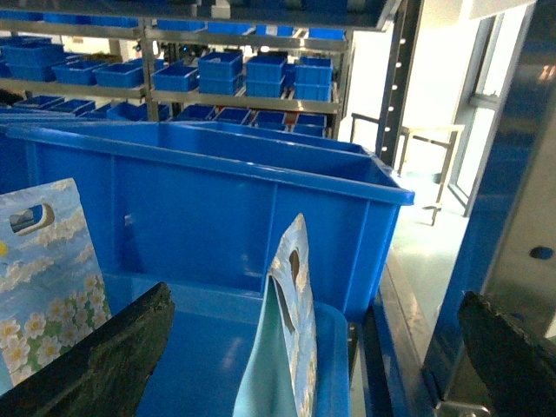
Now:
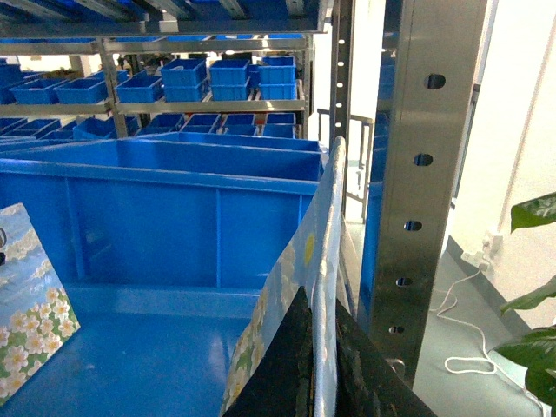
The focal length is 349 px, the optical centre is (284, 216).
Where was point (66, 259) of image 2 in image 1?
[101, 242]
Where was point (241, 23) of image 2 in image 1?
[295, 14]
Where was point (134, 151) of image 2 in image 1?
[173, 136]
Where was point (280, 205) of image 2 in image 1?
[342, 208]
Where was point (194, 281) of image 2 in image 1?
[234, 282]
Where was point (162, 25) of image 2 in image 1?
[214, 11]
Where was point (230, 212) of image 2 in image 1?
[285, 210]
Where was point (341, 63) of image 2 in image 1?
[399, 64]
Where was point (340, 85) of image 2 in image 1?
[394, 87]
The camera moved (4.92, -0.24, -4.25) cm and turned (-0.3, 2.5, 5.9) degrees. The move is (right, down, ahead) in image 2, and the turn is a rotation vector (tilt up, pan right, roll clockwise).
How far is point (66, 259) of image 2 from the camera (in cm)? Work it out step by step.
Match in image 1: (101, 242)
Lens distortion: small
With the camera's turn undone = (101, 242) rotated by (0.3, -2.5, -5.9) degrees = (85, 261)
Parallax in x = 85 − 66 = 19 px
Pixels from centre = 85 − 284 = -199 px
Depth = (focal length × move right − pixels from centre × move ahead) ÷ parallax = (349 × 4.92 − (-199) × (-4.25)) ÷ 19 = (1717.08 − 845.75) ÷ 19 = 871.33 ÷ 19 = 45.9 cm
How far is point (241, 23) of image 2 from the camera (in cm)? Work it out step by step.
Match in image 1: (295, 14)
Lens distortion: small
With the camera's turn undone = (295, 14) rotated by (0.3, -2.5, -5.9) degrees = (259, 12)
Parallax in x = 259 − 241 = 18 px
Pixels from centre = 259 − 284 = -25 px
Depth = (focal length × move right − pixels from centre × move ahead) ÷ parallax = (349 × 4.92 − (-25) × (-4.25)) ÷ 18 = (1717.08 − 106.25) ÷ 18 = 1610.83 ÷ 18 = 89.5 cm
